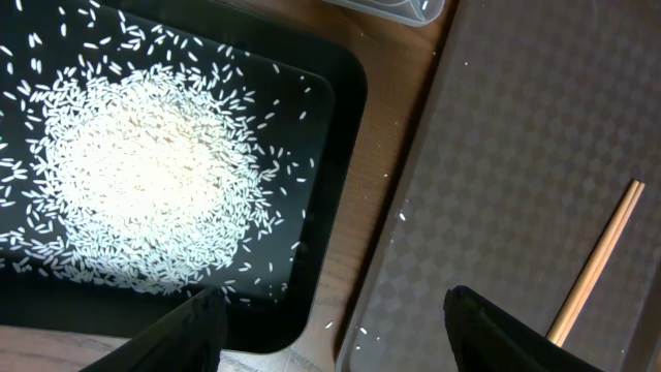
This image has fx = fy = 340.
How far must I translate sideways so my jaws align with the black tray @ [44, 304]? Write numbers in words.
seventeen centimetres left
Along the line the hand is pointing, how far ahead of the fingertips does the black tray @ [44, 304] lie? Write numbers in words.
seven centimetres
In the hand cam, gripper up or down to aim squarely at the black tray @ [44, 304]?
down
